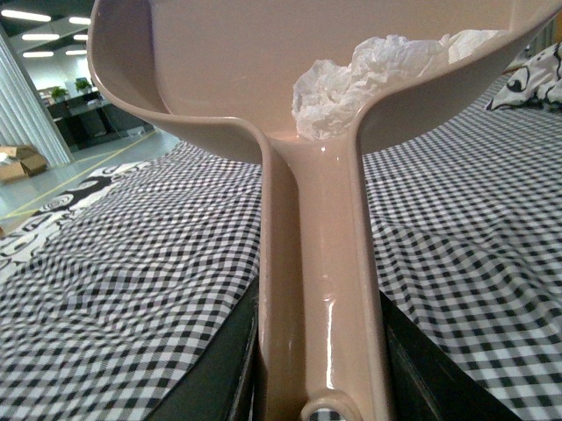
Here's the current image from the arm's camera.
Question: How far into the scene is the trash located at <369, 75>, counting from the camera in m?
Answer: About 0.156 m.

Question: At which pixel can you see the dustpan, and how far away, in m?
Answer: <220, 79>, 0.203 m

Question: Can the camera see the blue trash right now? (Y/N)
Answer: N.

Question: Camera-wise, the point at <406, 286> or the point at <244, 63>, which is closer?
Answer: The point at <244, 63>.

